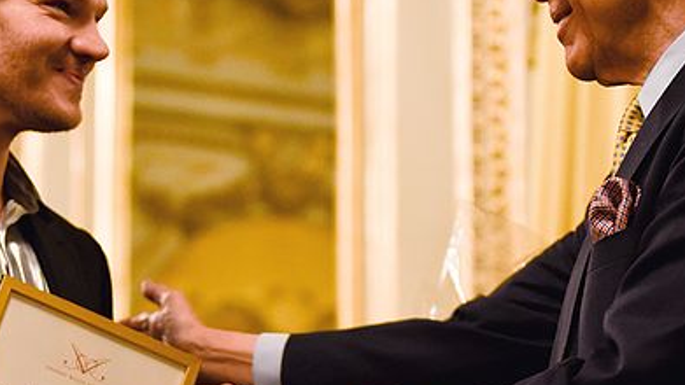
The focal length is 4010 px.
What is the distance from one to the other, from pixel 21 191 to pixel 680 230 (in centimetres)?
147

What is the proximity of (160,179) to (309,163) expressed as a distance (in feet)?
4.22

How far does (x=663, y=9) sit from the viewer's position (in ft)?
16.6

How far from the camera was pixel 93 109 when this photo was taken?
1176cm

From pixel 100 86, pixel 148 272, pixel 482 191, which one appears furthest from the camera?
pixel 148 272

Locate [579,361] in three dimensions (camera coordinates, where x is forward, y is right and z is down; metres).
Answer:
(4.53, 0.27, 0.19)

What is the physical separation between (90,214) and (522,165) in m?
2.33

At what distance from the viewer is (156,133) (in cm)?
1493

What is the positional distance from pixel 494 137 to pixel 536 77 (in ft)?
1.19

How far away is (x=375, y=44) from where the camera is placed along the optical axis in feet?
35.7

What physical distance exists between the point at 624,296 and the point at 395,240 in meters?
6.12

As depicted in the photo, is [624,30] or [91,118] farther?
[91,118]

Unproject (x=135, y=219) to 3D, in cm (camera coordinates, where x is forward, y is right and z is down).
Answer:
(1490, -77, 10)

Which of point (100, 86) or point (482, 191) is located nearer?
point (482, 191)

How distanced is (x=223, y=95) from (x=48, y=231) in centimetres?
957

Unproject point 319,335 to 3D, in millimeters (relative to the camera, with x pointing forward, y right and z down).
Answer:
(5914, -34, 210)

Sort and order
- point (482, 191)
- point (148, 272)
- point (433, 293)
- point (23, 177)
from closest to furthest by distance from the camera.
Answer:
point (23, 177) → point (433, 293) → point (482, 191) → point (148, 272)

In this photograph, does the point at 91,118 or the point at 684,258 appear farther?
the point at 91,118

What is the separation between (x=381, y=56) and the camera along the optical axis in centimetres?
1080

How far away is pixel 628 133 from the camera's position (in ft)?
17.2

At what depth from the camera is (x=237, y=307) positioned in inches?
629

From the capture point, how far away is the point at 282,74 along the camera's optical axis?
52.0ft

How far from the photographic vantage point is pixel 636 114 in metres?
5.16
